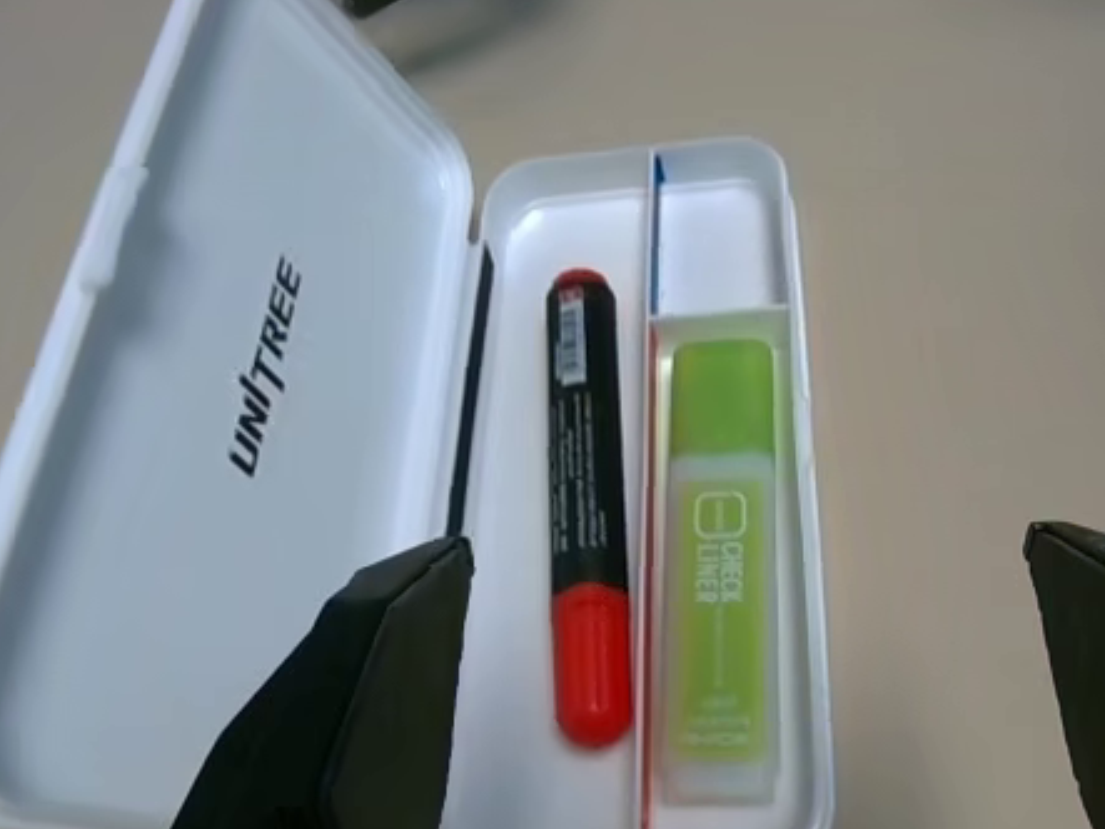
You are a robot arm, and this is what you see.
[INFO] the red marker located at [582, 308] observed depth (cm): 24.6
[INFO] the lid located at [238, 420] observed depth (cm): 18.8
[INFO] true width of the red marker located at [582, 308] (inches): 0.6
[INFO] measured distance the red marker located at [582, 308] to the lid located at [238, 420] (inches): 3.6
